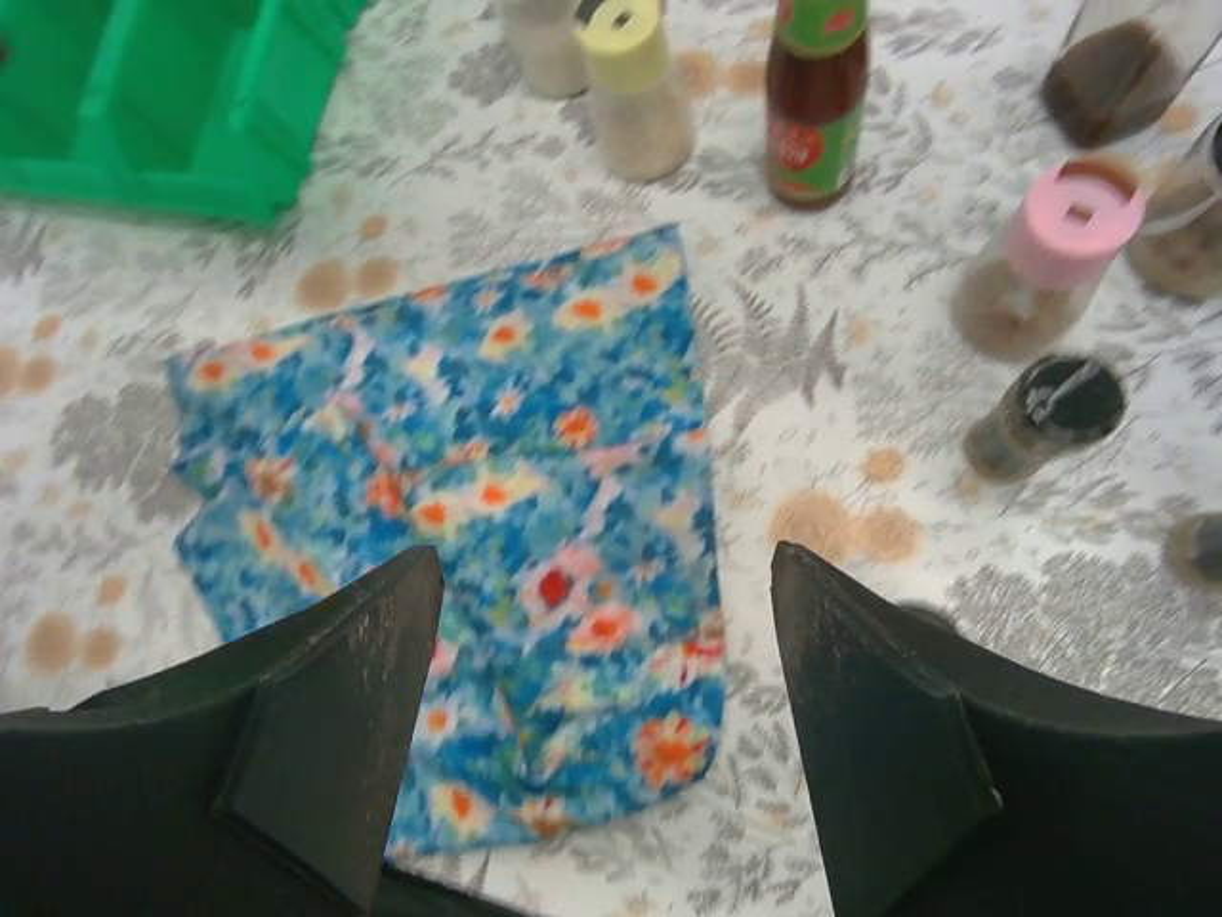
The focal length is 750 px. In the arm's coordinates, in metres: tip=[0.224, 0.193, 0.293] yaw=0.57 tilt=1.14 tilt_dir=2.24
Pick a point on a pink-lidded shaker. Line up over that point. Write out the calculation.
Pink-lidded shaker: pixel (1028, 287)
Where the gripper would land: (724, 625)
Offset right in the picture ≈ 0.154 m
Offset up in the picture ≈ 0.151 m
Picture right, in the arm's axes = (cos(yaw), sin(yaw)) = (cos(0.57), sin(0.57)) = (0.842, 0.540)
Picture up, in the arm's axes = (-sin(yaw), cos(yaw)) = (-0.540, 0.842)
Move = offset right × picture right + offset up × picture up = 0.154 × (0.842, 0.540) + 0.151 × (-0.540, 0.842) = (0.048, 0.210) m
Target = tip + move = (0.224, 0.193) + (0.048, 0.210) = (0.272, 0.403) m
Length of the move = √(0.048² + 0.210²) = 0.215 m
Already lined up (within 0.02 m)? 0.215 ≥ 0.02, so no
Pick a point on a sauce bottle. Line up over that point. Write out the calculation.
Sauce bottle: pixel (821, 39)
Where the gripper would land: (724, 625)
Offset right in the picture ≈ 0.065 m
Offset up in the picture ≈ 0.250 m
Picture right, in the arm's axes = (cos(yaw), sin(yaw)) = (cos(0.57), sin(0.57)) = (0.842, 0.540)
Picture up, in the arm's axes = (-sin(yaw), cos(yaw)) = (-0.540, 0.842)
Move = offset right × picture right + offset up × picture up = 0.065 × (0.842, 0.540) + 0.250 × (-0.540, 0.842) = (-0.080, 0.246) m
Target = tip + move = (0.224, 0.193) + (-0.080, 0.246) = (0.144, 0.439) m
Length of the move = √((-0.080)² + 0.246²) = 0.259 m
Already lined up (within 0.02 m)? 0.259 ≥ 0.02, so no
